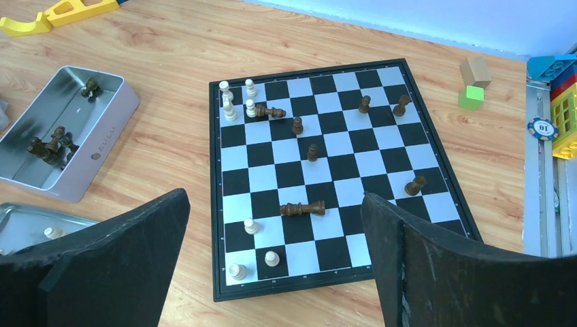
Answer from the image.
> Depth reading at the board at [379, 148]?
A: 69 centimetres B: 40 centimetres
B
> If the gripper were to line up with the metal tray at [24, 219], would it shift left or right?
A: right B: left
B
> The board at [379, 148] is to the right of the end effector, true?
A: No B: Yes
B
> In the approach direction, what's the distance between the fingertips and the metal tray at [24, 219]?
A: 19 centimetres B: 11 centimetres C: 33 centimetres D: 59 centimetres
B
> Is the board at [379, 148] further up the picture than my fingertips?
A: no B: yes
B
